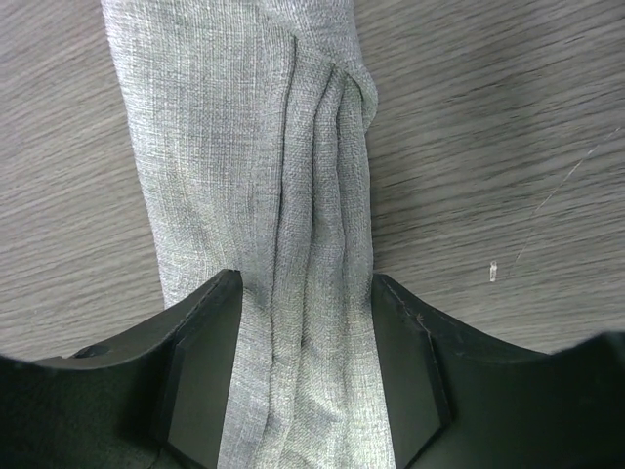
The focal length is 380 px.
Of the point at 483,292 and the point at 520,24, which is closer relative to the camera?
the point at 520,24

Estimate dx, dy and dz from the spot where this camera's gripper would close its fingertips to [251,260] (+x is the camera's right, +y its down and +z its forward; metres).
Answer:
(-0.021, -0.009, 0.000)

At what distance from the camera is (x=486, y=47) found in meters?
0.126

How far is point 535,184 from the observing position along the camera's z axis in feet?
0.448

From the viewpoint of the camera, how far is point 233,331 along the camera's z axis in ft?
0.451

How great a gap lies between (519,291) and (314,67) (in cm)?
11.4

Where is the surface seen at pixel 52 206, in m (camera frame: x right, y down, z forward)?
(-0.124, -0.014, 0.180)

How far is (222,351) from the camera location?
0.394ft

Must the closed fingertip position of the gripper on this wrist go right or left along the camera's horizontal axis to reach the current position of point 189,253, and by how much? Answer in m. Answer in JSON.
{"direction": "left", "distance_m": 0.047}

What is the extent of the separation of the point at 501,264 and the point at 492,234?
0.013 metres

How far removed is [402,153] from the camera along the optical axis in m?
0.142

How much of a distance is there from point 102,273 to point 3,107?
0.277 feet

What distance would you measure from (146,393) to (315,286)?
0.291 ft

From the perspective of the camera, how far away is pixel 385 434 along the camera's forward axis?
0.538 feet

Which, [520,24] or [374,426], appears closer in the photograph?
[520,24]

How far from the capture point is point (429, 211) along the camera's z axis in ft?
0.482

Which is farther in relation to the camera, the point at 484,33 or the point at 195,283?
the point at 195,283

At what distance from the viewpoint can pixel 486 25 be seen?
0.124m

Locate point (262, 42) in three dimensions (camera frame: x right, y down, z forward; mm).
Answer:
(-18, -67, 131)

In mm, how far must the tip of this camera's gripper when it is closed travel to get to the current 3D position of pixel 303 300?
7

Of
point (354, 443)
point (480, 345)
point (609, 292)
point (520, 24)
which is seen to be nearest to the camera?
point (480, 345)

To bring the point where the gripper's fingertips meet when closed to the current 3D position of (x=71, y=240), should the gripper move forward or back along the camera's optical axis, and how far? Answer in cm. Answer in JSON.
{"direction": "forward", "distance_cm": 3.5}

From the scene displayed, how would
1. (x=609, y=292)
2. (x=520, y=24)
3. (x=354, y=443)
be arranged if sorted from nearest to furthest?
(x=520, y=24) < (x=609, y=292) < (x=354, y=443)

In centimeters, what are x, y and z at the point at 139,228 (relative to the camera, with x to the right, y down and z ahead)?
(-8.0, -0.4, 17.5)

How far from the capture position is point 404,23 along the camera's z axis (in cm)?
12.9

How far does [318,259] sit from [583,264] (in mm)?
99
